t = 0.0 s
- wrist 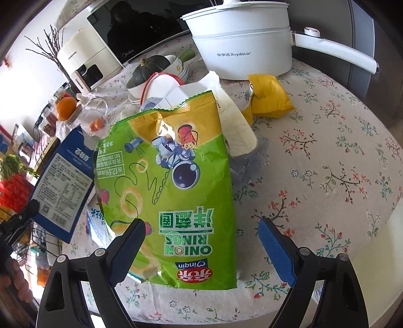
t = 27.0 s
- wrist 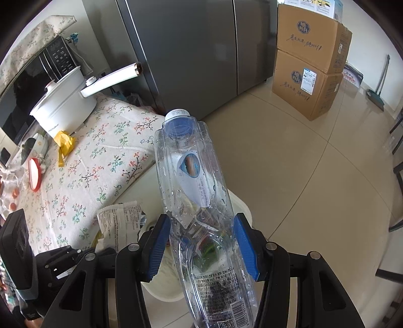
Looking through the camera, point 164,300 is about 18.3 cm away.
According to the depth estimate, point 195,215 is 12.1 cm from the camera.
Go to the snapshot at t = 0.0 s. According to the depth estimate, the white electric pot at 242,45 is 19.0 cm from the camera.
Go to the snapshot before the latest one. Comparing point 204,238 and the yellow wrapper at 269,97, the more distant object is the yellow wrapper at 269,97.
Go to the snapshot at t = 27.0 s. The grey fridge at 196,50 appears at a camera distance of 39.5 cm.
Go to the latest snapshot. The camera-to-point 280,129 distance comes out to 64.2 cm.
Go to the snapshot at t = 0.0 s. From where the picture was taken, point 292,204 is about 14.7 cm away.
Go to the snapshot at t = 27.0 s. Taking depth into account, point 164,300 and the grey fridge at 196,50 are 65.3 cm apart.
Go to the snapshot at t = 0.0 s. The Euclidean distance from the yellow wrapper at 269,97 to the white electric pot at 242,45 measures 11.2 cm.
